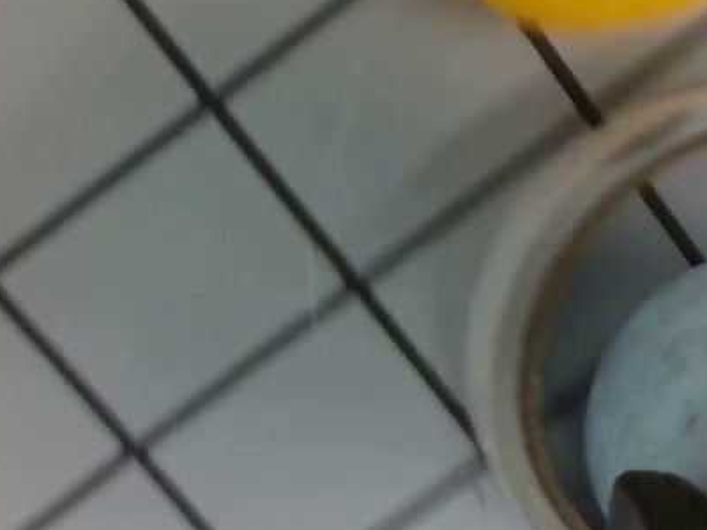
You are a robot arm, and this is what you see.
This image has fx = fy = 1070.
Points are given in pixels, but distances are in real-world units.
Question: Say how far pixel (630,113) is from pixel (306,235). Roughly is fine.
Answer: 56 millimeters

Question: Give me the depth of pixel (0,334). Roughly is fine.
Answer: 176 millimeters

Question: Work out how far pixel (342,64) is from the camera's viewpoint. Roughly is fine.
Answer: 173 millimeters

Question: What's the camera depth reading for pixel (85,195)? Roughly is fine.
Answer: 173 millimeters

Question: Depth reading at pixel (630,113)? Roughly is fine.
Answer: 177 millimeters

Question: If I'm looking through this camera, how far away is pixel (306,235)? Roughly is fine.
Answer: 177 millimeters

